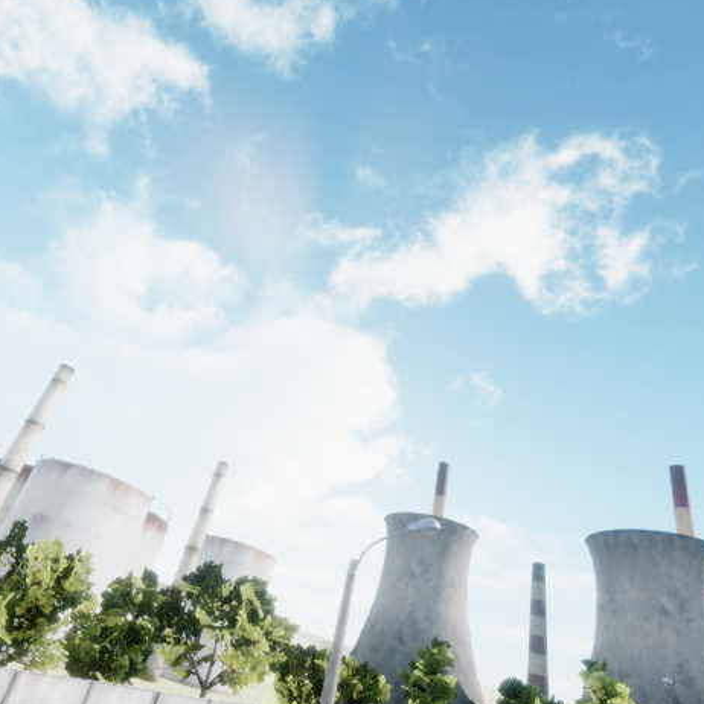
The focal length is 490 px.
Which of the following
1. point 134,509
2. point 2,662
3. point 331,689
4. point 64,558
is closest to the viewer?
point 331,689

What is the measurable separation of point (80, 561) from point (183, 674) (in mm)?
11586

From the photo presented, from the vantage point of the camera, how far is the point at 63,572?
730 inches

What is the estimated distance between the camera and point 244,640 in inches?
1113

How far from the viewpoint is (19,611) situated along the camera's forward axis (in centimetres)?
1520

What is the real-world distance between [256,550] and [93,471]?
26926mm

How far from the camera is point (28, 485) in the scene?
47.4 m

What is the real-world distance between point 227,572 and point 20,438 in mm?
32364

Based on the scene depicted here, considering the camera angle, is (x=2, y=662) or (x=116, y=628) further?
(x=116, y=628)

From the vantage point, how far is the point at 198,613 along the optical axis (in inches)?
1014

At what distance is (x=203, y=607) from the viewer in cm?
2501

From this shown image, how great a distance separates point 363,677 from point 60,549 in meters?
27.7

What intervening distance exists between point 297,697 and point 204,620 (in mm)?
10422

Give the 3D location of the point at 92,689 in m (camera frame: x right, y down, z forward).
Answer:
(-9.29, 12.09, 16.04)

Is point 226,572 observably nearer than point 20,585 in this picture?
No

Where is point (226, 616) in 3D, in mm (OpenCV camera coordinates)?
(-6767, 14140, 24663)

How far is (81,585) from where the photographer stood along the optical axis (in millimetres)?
19761

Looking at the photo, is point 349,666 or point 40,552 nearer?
point 40,552

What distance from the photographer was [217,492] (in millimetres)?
61266

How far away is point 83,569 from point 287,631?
13.3 metres

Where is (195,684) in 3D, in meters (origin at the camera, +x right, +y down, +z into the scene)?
(-19.01, 40.36, 55.38)

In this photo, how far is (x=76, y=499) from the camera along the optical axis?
151ft

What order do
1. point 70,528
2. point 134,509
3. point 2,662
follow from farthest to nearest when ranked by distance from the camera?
point 134,509
point 70,528
point 2,662
